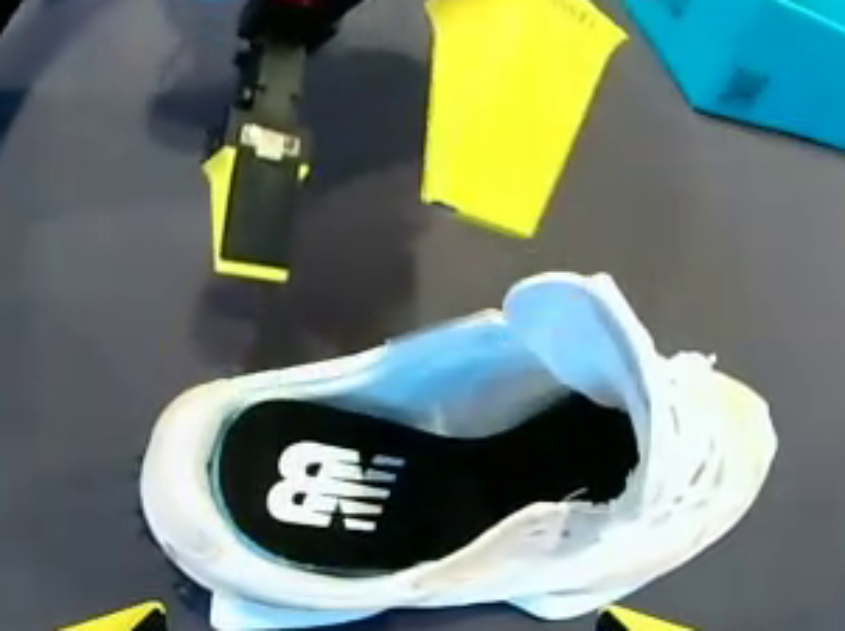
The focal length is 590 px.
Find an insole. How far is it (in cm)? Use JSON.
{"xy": [335, 489], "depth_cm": 20.3}
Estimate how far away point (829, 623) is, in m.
0.26
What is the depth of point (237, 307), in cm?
30.8
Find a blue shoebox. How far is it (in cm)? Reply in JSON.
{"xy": [759, 32], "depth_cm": 33.6}
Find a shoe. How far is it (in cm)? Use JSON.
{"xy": [397, 483], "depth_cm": 22.0}
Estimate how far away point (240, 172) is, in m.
0.15
